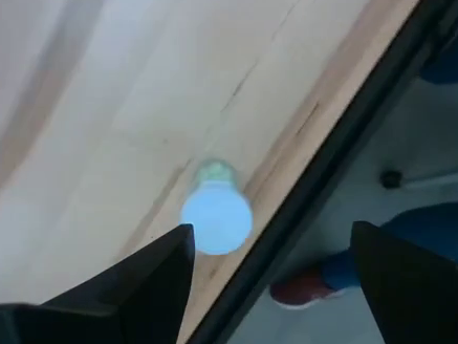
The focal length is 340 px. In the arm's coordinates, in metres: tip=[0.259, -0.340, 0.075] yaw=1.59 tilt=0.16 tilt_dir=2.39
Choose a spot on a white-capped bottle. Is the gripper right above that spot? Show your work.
White-capped bottle: pixel (215, 212)
Where the gripper would land: (242, 180)
Offset right in the image ≈ -0.017 m
Offset up in the image ≈ 0.003 m
Image right, in the arm's axes = (cos(yaw), sin(yaw)) = (cos(1.59), sin(1.59)) = (-0.019, 1.000)
Image up, in the arm's axes = (-sin(yaw), cos(yaw)) = (-1.000, -0.019)
Move = offset right × image right + offset up × image up = -0.017 × (-0.019, 1.000) + 0.003 × (-1.000, -0.019) = (-0.003, -0.017) m
Target = tip + move = (0.259, -0.340) + (-0.003, -0.017) = (0.256, -0.357) m
Length of the move = √((-0.003)² + (-0.017)²) = 0.017 m
Lined up (within 0.02 m)? 0.017 < 0.02, so yes
